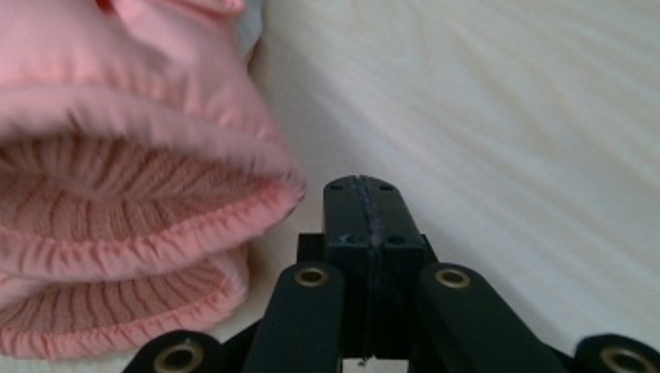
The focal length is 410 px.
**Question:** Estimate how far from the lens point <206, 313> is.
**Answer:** approx. 130 millimetres

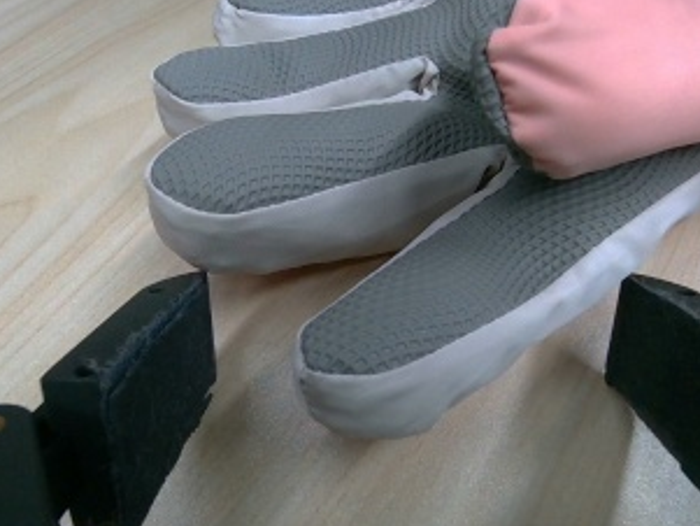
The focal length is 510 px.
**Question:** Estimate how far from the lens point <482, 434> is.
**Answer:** approx. 95 millimetres

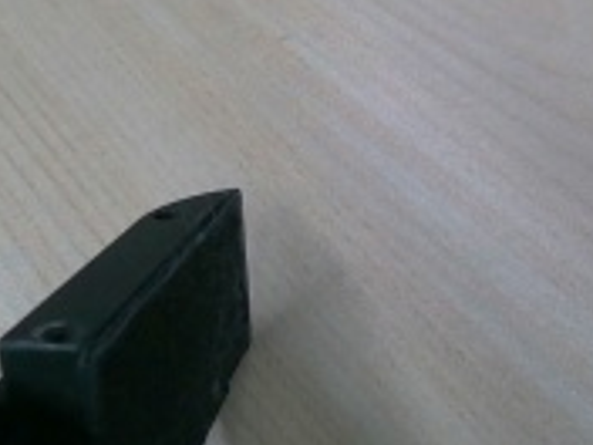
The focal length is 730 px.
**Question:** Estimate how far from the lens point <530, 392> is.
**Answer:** approx. 98 millimetres

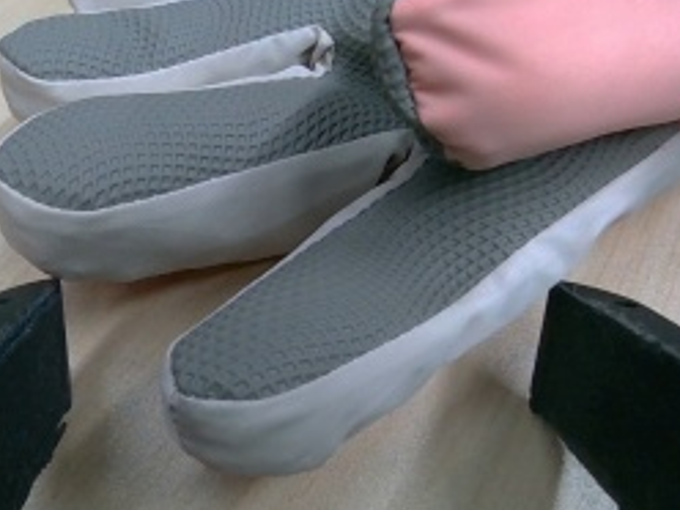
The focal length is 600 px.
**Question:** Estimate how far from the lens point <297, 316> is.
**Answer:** approx. 75 millimetres

